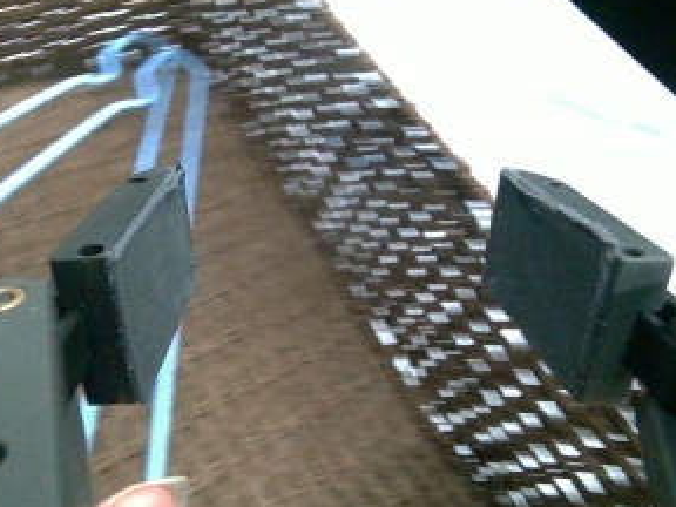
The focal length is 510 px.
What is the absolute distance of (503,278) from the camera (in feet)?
0.38

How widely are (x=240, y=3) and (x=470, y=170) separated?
6.83 inches

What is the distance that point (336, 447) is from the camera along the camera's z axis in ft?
0.79

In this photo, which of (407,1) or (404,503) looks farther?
(407,1)

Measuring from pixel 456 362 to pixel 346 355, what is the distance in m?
0.06

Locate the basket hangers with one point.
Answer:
[195, 118]

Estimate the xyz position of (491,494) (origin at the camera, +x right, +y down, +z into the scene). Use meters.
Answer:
(0.072, 0.114, 0.244)

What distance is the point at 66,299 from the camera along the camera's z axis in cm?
7.6

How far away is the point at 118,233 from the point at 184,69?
29.5 centimetres

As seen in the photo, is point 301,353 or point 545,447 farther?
point 301,353

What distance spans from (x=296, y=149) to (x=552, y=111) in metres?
0.32

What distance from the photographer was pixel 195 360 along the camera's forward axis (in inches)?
9.39

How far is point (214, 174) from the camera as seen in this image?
304mm

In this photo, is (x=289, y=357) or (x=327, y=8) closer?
(x=327, y=8)

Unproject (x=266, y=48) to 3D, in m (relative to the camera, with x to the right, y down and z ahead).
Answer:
(-0.039, -0.112, 0.276)

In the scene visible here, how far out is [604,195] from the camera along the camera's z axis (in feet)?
1.47

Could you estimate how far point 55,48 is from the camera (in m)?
0.30

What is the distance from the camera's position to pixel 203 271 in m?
0.27
